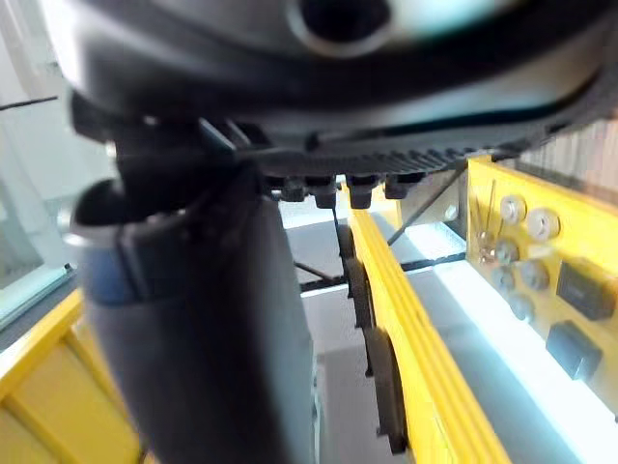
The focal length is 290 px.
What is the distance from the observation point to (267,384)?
0.06 m

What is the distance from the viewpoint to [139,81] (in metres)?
0.05

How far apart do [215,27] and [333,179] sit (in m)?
0.08

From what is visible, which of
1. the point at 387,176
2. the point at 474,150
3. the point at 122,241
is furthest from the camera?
the point at 387,176

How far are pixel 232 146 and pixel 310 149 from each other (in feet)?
0.06

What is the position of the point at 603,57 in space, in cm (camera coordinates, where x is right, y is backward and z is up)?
(5.3, -5.2, 3.4)

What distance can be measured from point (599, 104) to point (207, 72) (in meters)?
0.08

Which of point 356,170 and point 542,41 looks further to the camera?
point 356,170

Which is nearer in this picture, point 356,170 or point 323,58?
point 323,58

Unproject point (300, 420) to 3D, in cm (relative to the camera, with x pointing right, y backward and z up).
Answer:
(-0.4, -7.8, -4.8)

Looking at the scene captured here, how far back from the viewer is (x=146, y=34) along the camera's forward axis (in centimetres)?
4.7

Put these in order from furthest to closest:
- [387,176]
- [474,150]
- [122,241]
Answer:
[387,176] → [474,150] → [122,241]

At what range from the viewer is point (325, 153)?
68 mm

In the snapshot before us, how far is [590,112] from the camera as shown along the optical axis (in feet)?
0.21

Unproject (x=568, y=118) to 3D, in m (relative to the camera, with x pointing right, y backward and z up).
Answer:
(0.056, -0.063, 0.027)

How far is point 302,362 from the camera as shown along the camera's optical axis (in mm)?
79

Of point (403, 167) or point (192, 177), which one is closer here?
point (192, 177)

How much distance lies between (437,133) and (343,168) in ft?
0.08

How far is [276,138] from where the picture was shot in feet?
0.20

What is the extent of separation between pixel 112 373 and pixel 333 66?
0.07m

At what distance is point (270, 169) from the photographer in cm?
7.6

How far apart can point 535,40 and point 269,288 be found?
6.7 cm

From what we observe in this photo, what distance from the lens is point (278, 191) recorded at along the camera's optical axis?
0.12m
